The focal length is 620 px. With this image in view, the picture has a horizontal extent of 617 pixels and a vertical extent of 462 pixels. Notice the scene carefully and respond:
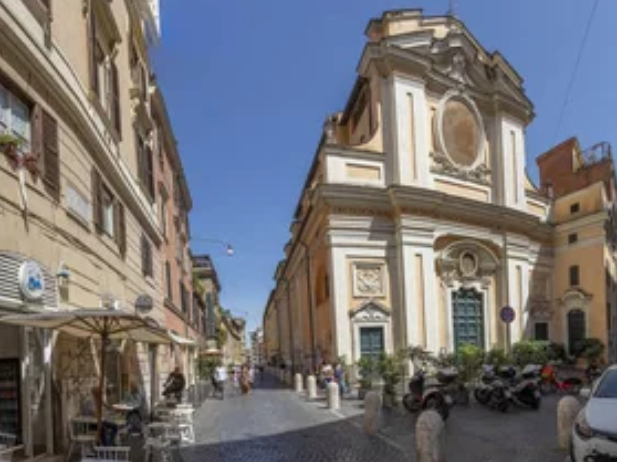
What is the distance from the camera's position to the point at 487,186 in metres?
31.9

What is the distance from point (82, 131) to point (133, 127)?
689 centimetres

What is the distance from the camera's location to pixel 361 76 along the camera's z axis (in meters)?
30.2

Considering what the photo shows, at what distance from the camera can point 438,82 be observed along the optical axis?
2984cm

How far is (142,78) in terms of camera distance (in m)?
21.6

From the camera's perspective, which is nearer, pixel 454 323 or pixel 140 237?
pixel 140 237

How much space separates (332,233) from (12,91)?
1762cm

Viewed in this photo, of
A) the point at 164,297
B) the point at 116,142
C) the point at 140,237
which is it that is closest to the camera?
the point at 116,142

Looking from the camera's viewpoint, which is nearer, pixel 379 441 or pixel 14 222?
pixel 14 222

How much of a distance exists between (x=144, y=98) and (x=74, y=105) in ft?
31.4

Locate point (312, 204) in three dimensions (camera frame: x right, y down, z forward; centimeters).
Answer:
(27, -132, 3056)

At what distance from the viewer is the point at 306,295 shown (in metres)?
37.5

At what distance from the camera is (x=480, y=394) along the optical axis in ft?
57.6

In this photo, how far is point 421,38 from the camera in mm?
29644

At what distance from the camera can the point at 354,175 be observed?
27.4 metres

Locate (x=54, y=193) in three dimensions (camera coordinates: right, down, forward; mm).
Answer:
(-4495, -673, 11209)

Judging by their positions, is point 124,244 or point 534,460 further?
point 124,244

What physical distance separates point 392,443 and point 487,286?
19.9 metres

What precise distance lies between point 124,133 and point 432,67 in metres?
16.7

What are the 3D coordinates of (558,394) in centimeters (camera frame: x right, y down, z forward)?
(854, 557, 2086)

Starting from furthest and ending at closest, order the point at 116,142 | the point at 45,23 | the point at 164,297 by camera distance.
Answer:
the point at 164,297, the point at 116,142, the point at 45,23

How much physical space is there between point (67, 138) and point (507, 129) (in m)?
26.0

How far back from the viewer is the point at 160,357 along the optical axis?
24417 mm
